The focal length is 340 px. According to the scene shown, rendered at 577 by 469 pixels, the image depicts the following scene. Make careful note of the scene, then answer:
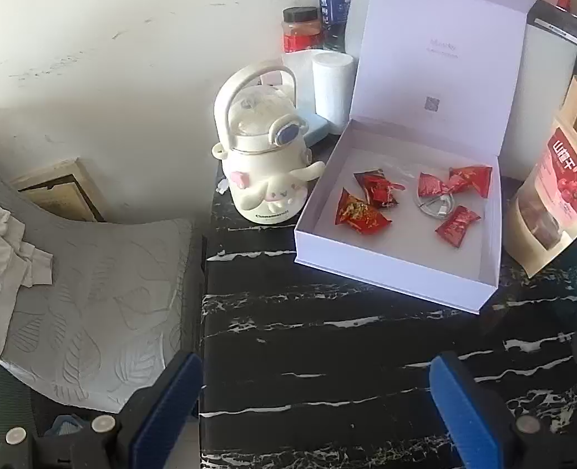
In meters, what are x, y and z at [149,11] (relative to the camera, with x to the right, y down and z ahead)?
(-0.262, -0.409, 0.490)

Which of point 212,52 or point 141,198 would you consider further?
point 141,198

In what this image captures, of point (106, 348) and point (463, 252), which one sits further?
point (106, 348)

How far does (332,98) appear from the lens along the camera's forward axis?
0.47 meters

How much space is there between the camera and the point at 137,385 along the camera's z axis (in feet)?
1.90

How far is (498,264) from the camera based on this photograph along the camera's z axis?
0.983 feet

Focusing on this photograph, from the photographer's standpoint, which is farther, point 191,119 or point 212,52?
point 191,119

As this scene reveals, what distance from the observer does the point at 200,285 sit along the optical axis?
30.81 inches

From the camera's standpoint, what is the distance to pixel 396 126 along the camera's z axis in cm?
43.8

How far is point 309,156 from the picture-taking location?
36.4cm

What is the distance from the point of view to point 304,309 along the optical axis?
1.163 feet

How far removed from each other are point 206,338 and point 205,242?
55.4 cm

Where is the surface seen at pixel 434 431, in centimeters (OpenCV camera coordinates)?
(13.5, 18.5, 26.1)

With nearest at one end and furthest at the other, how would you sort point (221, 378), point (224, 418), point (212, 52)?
point (224, 418)
point (221, 378)
point (212, 52)

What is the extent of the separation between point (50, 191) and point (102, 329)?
424mm

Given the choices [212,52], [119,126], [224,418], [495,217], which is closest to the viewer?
[224,418]

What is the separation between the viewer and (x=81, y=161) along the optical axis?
2.442ft

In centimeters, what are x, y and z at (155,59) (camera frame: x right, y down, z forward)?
(-26.5, -34.4, 56.9)

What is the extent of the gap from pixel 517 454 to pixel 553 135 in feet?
1.24

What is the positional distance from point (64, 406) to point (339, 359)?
0.84m

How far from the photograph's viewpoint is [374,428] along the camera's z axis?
272 millimetres

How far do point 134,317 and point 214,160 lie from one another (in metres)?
0.40

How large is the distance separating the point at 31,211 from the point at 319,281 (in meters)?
0.76
